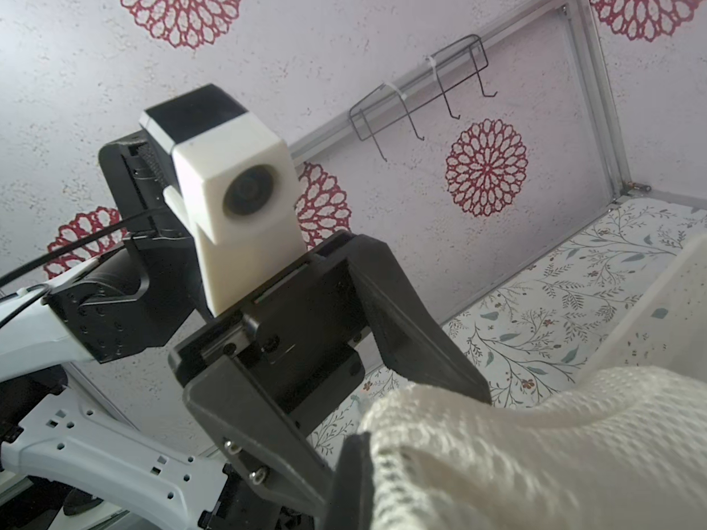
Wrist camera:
Operator: The spot at (305, 468) and the spot at (196, 175): distance, in centimeters?
Robot: 9.6 cm
Operator: The spot at (621, 97) and the spot at (194, 214): distance, in centimeters?
Robot: 79.7 cm
Operator: The spot at (692, 313) and the spot at (410, 186): distance, in centimeters?
Robot: 42.9 cm
Operator: Can you tell how far the spot at (305, 468) is from the camera, in centimeters?
Robot: 13.5 cm
Operator: i need the depth for the spot at (194, 214)
(in centimeters)
Robot: 12.7 cm
Operator: Checking: how far is the spot at (621, 97) from my camera right now, in centimeters?
Robot: 65.2 cm
Operator: In this picture, how far from the camera is the spot at (410, 186), in centimeters?
Robot: 68.4 cm
Operator: Would the spot at (692, 313) be more than 21 cm from the camera in this shot? Yes or no?
Robot: yes
